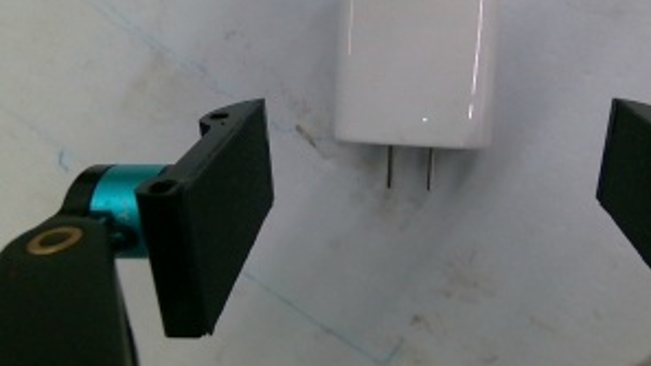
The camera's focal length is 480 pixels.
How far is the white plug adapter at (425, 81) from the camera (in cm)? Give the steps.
Actual span ≈ 4.5 cm
Opposite edges: (339, 78), (492, 85)
Apparent span = sqrt((492 - 339)^2 + (85 - 78)^2) = 153 px
Depth = focal length * actual span / apparent span = 480 * 4.5 / 153 = 14.1 cm
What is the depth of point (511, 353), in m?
0.168
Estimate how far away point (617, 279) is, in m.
0.163
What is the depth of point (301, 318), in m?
0.175
